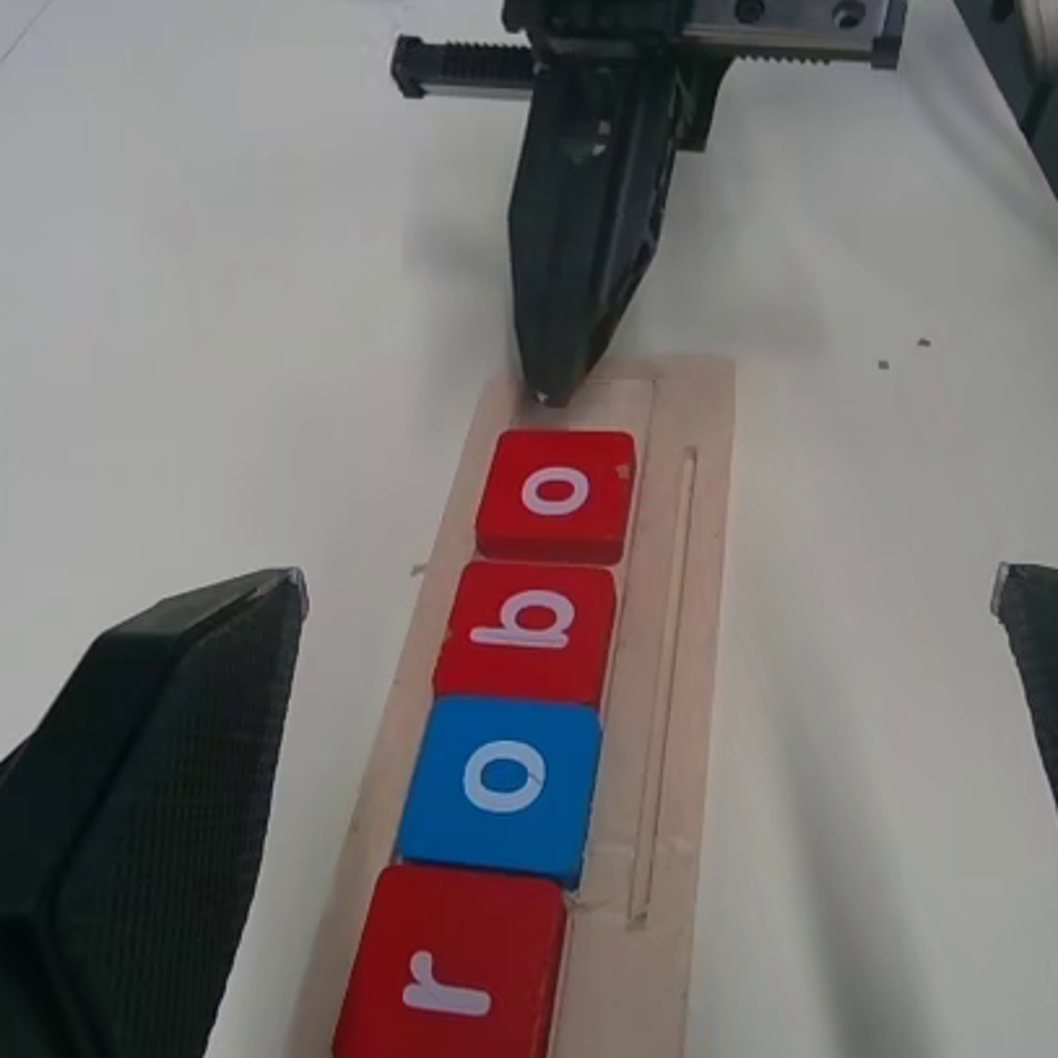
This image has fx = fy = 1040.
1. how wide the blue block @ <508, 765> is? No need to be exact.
3 centimetres.
